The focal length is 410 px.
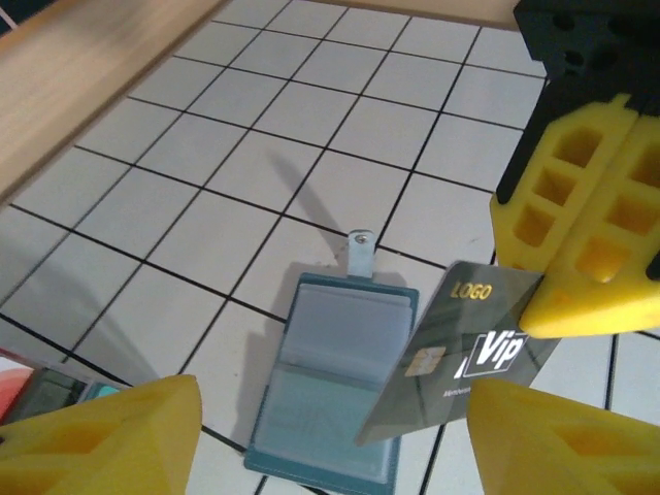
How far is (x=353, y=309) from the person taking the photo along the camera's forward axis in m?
0.334

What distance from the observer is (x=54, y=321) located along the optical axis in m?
0.364

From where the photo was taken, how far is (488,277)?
0.313 feet

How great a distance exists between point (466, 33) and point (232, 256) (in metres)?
0.445

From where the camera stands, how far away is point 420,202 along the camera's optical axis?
1.310ft

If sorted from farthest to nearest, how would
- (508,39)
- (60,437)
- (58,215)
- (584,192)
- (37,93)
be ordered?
(508,39) > (37,93) > (58,215) > (584,192) > (60,437)

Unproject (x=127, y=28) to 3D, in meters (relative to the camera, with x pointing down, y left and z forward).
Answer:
(-0.306, 0.277, 0.558)

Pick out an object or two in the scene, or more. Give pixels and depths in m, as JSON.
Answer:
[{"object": "credit card", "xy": [454, 361], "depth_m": 0.108}]

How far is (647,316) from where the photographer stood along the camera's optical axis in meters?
0.100

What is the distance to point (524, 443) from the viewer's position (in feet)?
0.228

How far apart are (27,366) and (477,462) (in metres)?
0.302

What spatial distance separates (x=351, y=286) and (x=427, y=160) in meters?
0.171

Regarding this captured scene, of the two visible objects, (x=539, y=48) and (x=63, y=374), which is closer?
(x=539, y=48)

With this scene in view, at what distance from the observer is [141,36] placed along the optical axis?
0.581 metres

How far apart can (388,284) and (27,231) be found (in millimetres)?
380

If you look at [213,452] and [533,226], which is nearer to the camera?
[533,226]

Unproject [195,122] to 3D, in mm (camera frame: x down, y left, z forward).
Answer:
(-157, 163, 501)

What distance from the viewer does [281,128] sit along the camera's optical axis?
1.571 ft
